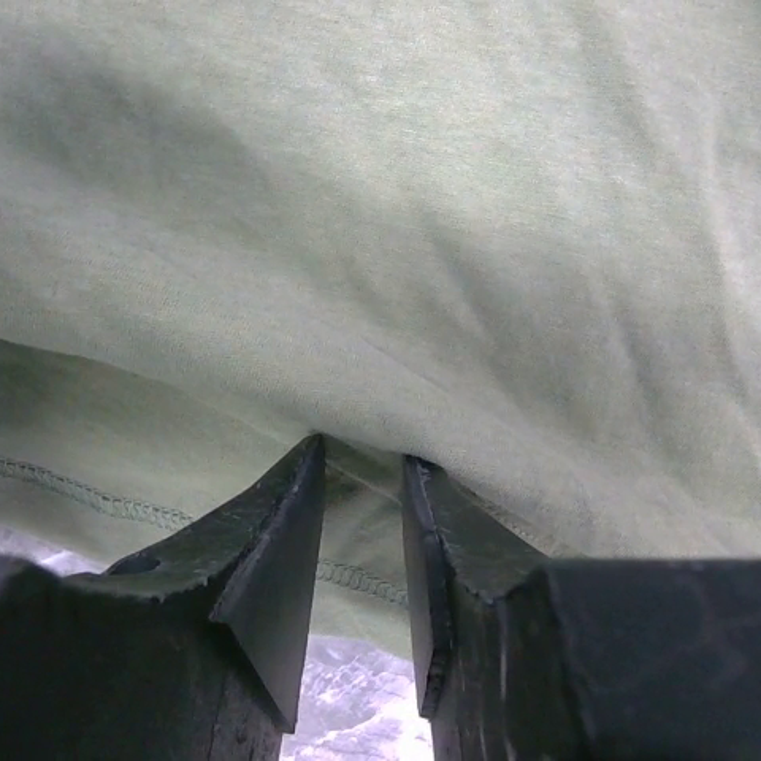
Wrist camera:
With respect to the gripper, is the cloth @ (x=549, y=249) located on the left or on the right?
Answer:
Right.
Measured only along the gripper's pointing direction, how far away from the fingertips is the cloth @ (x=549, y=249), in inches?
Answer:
1.1 in.
